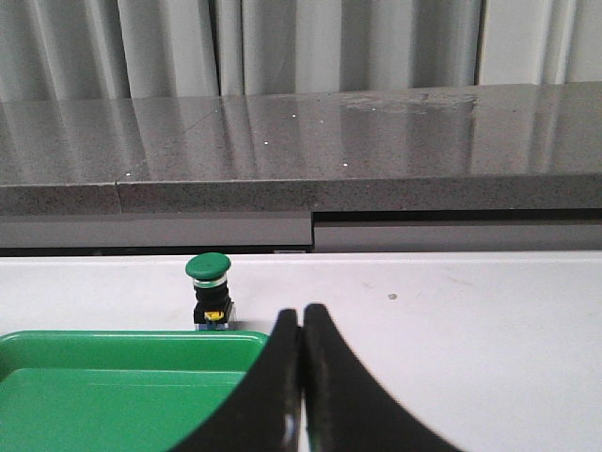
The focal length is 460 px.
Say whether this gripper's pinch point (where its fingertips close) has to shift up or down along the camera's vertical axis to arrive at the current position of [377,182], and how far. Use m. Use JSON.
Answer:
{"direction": "up", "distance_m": 0.068}

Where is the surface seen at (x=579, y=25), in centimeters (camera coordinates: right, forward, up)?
(56.7, 93.8, 38.0)

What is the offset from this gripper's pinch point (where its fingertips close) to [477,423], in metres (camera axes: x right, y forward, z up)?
(0.123, 0.211, -0.114)

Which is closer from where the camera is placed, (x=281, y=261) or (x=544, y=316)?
(x=544, y=316)

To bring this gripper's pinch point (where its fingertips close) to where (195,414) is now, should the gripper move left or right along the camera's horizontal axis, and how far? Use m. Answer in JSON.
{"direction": "left", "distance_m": 0.079}

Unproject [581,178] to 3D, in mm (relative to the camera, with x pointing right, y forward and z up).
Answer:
(300, 494, 39)

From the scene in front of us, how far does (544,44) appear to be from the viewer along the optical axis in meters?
0.957

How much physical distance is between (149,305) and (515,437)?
1.143 feet

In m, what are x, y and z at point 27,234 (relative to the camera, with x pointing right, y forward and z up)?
(-0.338, 0.584, -0.025)

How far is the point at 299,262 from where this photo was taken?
546 mm

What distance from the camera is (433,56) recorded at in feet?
3.318

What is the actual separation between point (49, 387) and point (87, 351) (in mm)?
37

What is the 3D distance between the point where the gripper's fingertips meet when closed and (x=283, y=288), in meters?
0.383

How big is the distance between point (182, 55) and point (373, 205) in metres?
0.671

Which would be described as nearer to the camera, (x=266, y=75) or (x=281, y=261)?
(x=281, y=261)

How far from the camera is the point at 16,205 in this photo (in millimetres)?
555

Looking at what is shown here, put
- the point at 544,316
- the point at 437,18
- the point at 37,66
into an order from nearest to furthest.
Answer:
the point at 544,316 < the point at 437,18 < the point at 37,66

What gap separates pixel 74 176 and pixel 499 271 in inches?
19.87

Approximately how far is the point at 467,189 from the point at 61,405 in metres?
0.432

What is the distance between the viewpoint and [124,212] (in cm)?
55.0

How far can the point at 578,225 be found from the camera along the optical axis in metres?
0.531

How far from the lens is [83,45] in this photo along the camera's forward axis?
1.013m

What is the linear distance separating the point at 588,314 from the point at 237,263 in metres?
0.363

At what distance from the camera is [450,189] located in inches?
20.05

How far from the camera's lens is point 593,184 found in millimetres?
495

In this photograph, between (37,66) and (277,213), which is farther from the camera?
(37,66)

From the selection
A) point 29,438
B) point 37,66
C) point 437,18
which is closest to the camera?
point 29,438
